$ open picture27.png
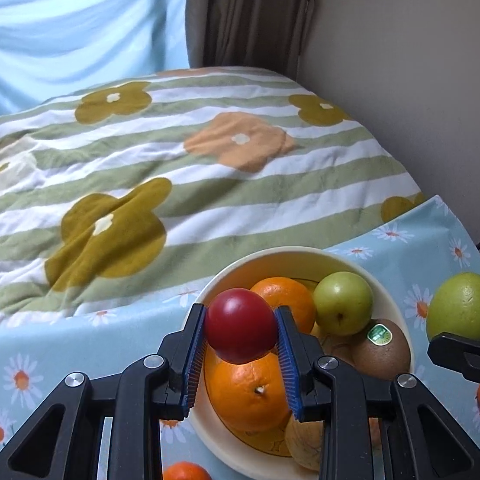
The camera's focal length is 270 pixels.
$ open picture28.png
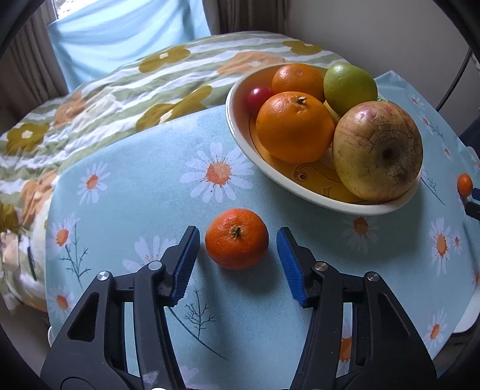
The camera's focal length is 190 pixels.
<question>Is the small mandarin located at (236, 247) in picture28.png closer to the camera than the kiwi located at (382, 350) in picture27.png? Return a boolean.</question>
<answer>True</answer>
